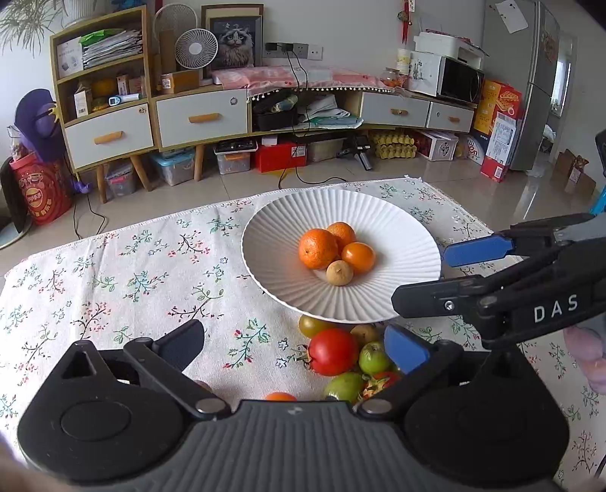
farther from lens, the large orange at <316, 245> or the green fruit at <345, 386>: large orange
